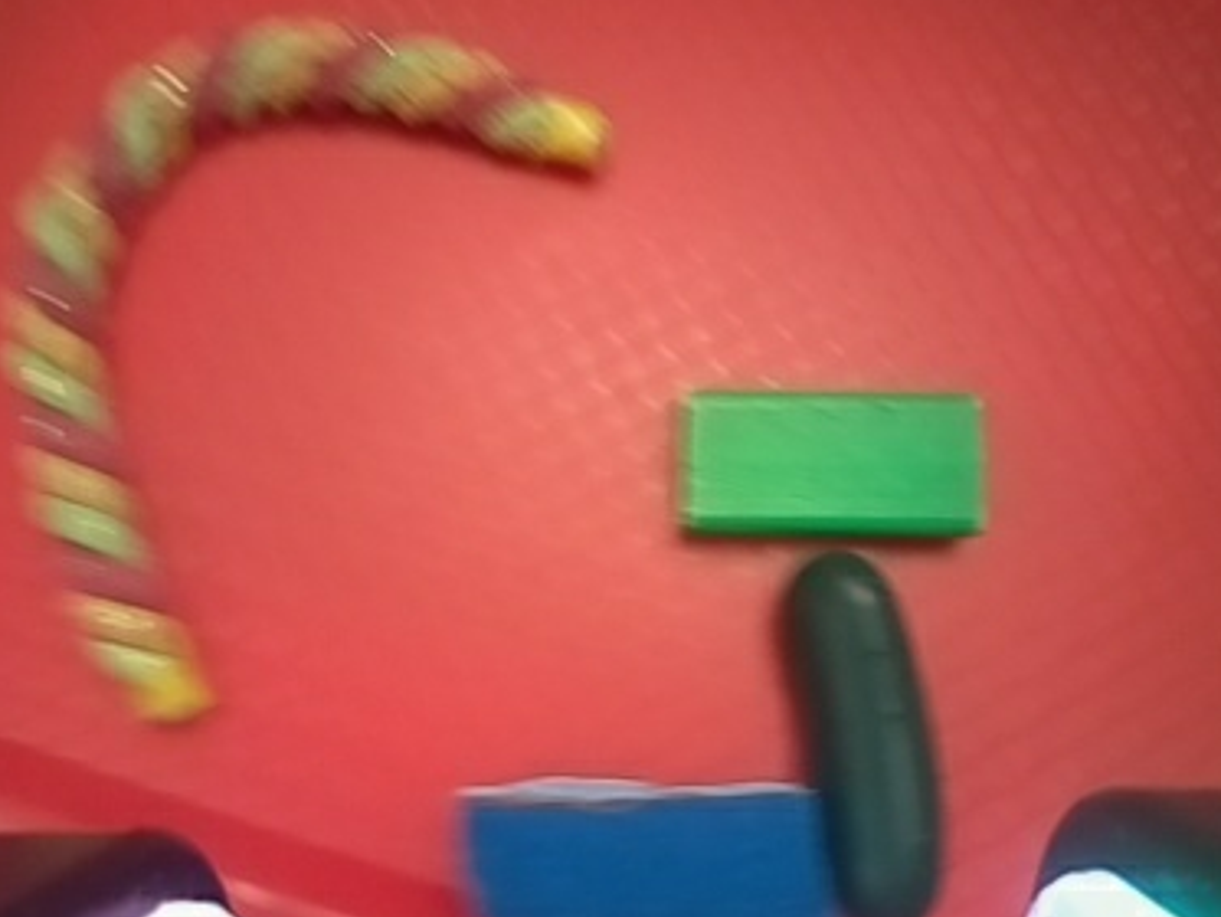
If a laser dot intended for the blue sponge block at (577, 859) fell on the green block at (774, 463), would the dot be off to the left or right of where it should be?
Right

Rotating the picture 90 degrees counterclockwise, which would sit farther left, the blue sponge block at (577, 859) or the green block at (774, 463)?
The green block

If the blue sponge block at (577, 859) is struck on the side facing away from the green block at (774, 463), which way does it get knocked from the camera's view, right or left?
Right

